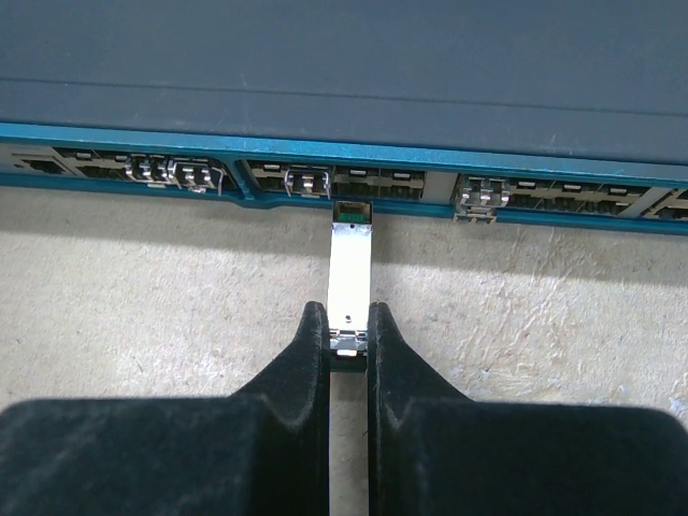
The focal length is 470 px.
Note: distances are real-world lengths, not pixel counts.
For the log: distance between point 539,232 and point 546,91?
5 cm
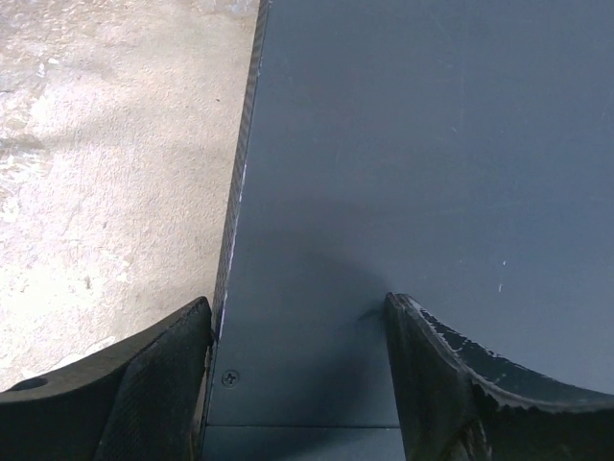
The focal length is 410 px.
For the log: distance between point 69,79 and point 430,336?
17 cm
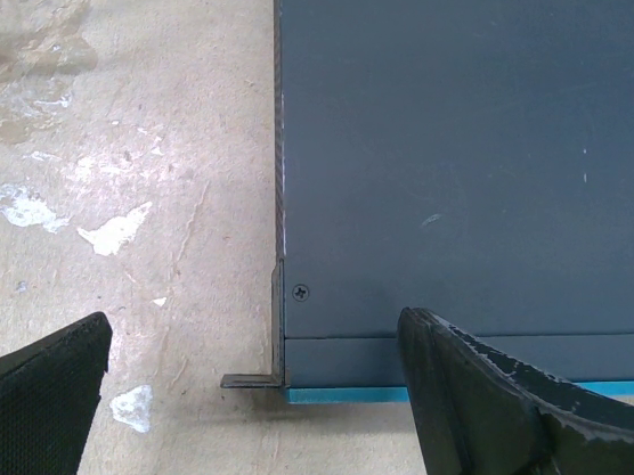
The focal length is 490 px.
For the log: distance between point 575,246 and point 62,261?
19 cm
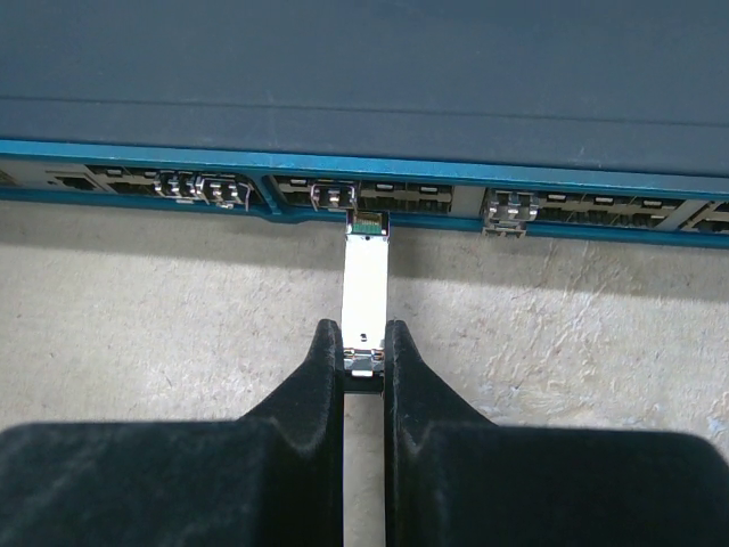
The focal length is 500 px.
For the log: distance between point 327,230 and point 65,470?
15 cm
